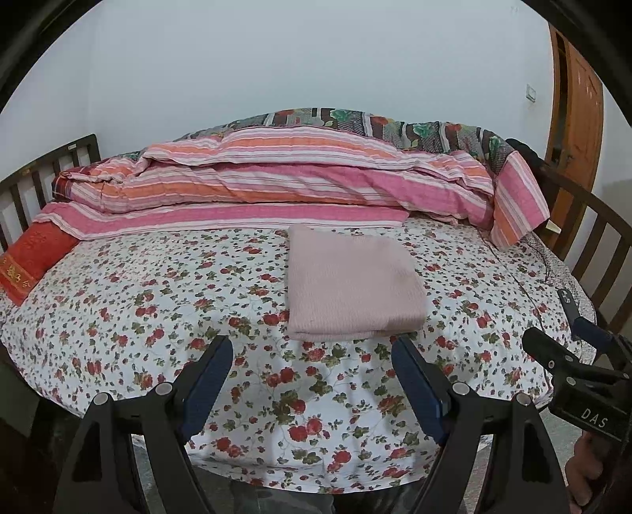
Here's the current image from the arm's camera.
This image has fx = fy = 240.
* **the spot at <451, 289> distance from viewpoint:** 40.0 cm
* **the spot at <375, 458> distance from viewpoint:** 22.5 cm
* **distance between the spot at <451, 289> and the spot at <250, 258>:** 39.3 cm
* **depth reading for the spot at <492, 140>:** 53.2 cm
